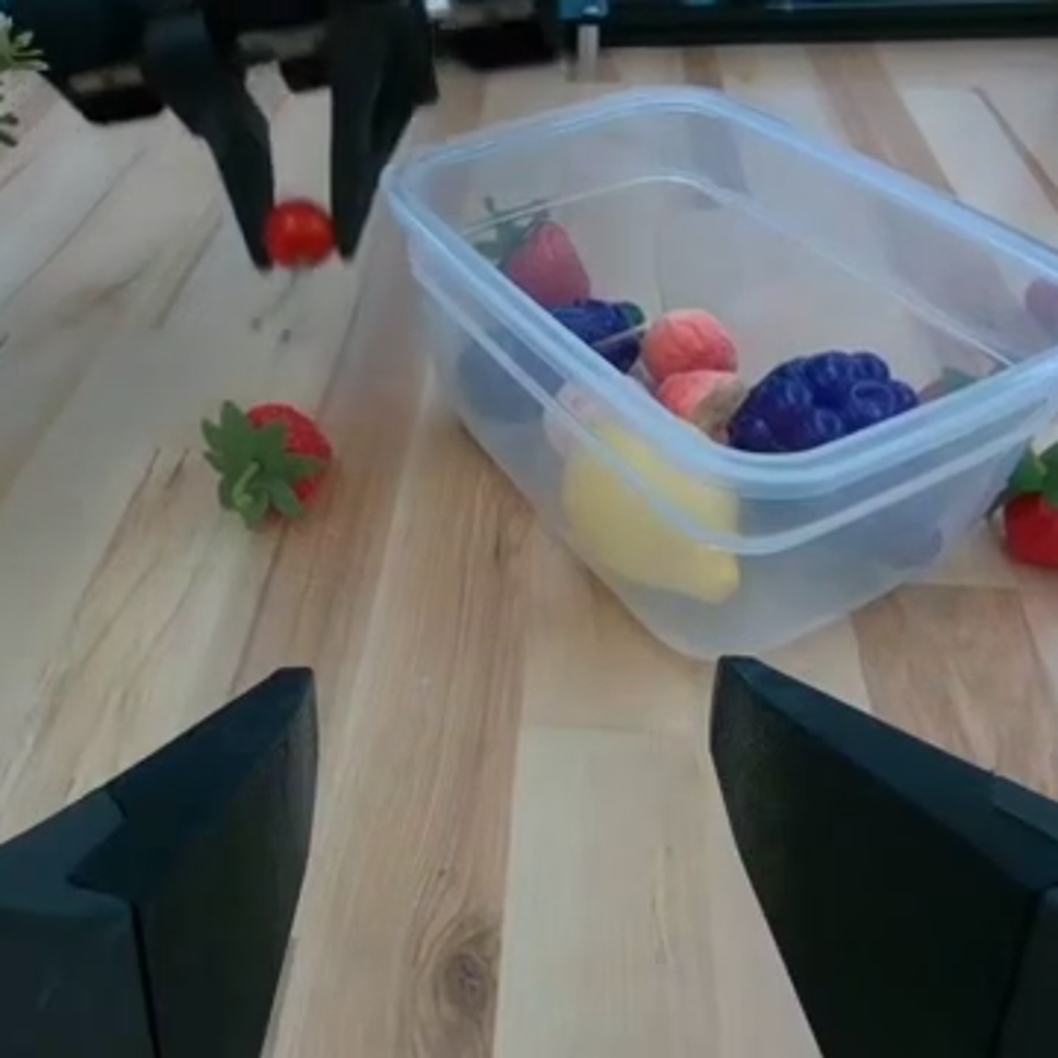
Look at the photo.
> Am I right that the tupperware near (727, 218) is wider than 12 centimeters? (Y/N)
Y.
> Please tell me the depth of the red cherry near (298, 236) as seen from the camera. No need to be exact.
32 centimeters.
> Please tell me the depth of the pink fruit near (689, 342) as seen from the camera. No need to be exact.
31 centimeters.
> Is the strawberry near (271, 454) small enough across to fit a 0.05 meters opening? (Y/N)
Y.
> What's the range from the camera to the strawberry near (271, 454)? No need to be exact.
28 centimeters.
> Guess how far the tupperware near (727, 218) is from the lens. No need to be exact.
31 centimeters.
